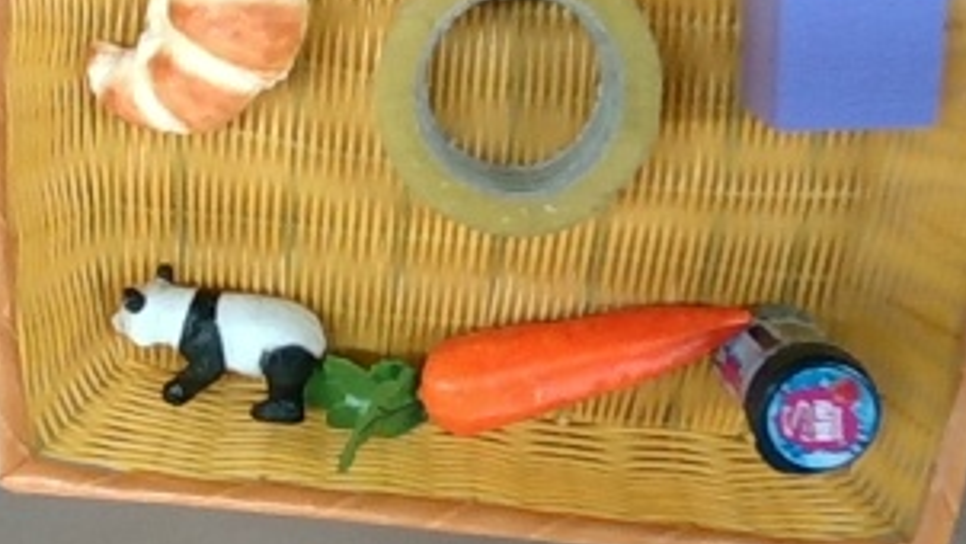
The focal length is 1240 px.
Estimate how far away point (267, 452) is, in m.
0.525
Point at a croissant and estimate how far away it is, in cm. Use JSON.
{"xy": [228, 11], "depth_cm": 47.1}
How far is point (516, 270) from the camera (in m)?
0.545
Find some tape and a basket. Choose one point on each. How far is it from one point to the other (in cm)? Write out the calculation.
Tape: at (500, 196), depth ≈ 48.7 cm
Basket: at (884, 228), depth ≈ 52.3 cm
Gap in the image plane ≈ 16.5 cm
Depth gap = 52.3 - 48.7 = 3.6 cm
Total distance = √(gap in the image plane² + depth gap²) = √(16.5² + 3.6²) = 16.9 cm
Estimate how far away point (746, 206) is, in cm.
53.3
